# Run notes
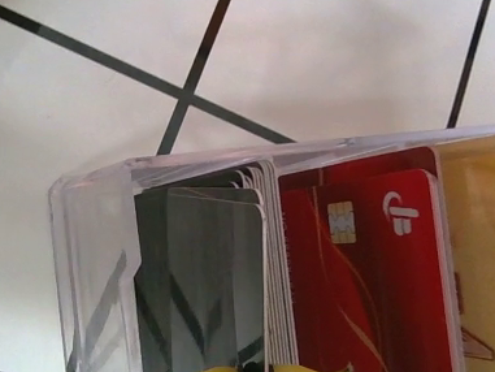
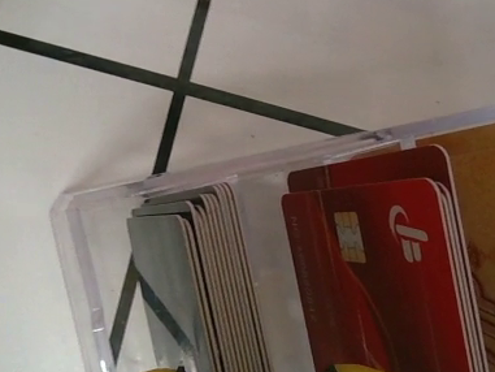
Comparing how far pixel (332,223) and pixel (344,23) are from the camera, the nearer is pixel (332,223).
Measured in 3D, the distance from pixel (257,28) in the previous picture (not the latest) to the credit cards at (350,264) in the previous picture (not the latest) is 94 mm.
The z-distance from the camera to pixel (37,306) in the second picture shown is 146 mm.
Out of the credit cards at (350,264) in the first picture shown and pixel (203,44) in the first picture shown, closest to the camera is the credit cards at (350,264) in the first picture shown.
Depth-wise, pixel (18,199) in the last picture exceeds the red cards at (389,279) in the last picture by 49 mm.
